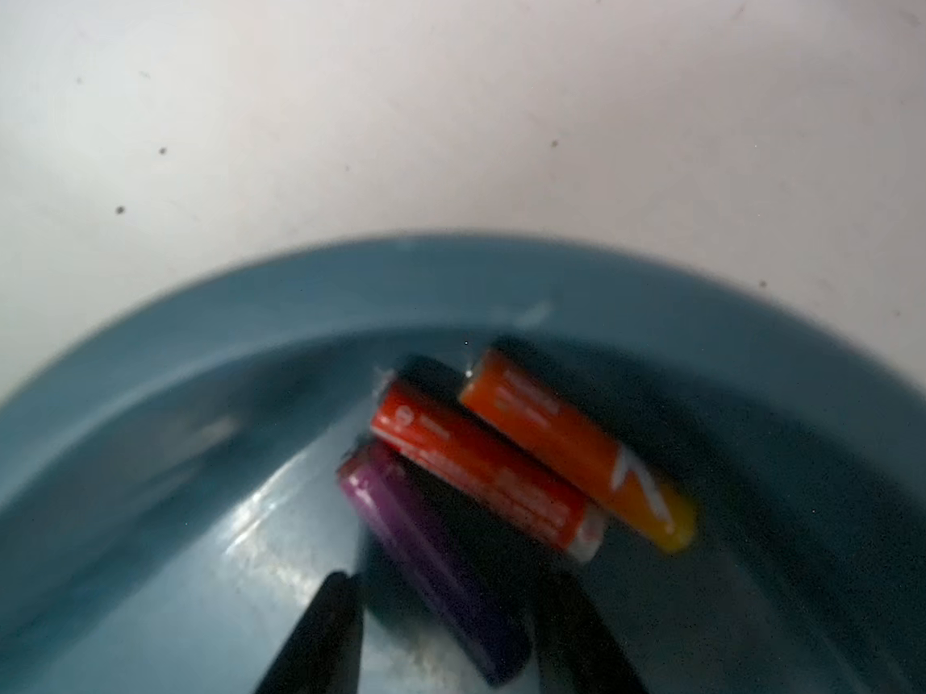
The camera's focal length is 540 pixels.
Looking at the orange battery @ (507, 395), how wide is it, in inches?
It measures about 0.4 inches.
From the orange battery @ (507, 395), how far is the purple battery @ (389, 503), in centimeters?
I'd say 2.8 centimeters.
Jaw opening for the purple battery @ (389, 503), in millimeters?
Probably around 10 millimeters.
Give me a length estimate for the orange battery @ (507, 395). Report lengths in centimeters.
It measures roughly 4.7 centimeters.
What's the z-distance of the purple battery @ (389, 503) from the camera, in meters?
Somewhere near 0.097 meters.
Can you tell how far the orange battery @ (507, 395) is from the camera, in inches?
Estimated at 3.7 inches.
